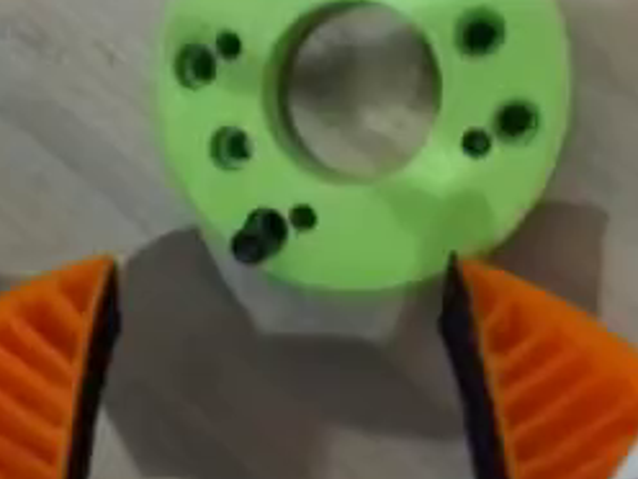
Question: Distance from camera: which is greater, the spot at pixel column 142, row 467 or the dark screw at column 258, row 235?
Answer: The more distant is the spot at pixel column 142, row 467.

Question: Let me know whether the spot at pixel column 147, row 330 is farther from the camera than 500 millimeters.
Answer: No.

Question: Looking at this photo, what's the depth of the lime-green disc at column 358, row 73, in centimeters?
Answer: 21.8 centimeters.

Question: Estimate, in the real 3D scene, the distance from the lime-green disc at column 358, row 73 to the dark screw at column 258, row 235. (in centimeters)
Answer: Roughly 4.5 centimeters in a straight line.

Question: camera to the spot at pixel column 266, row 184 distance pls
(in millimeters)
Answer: Its depth is about 206 millimeters.

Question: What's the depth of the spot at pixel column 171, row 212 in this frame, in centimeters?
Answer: It's 23.2 centimeters away.

